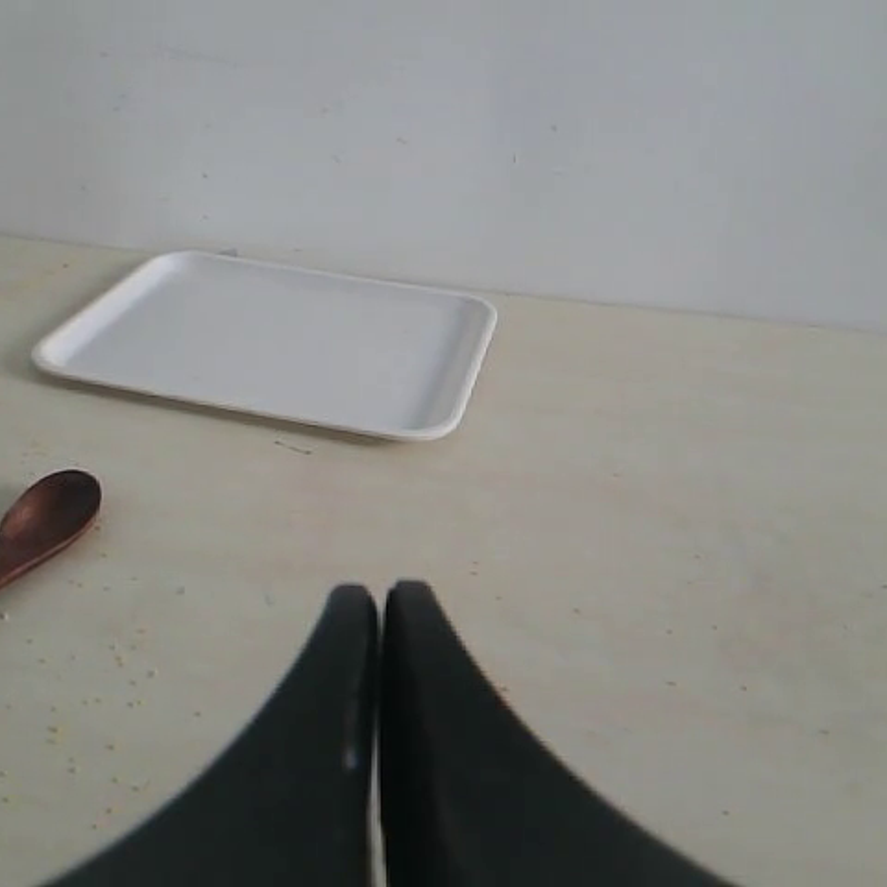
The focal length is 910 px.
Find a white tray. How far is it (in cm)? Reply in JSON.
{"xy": [340, 352], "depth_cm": 58.5}
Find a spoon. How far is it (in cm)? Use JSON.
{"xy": [56, 509], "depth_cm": 42.1}
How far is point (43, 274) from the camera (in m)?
0.67
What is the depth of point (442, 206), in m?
0.64
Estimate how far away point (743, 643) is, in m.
0.38
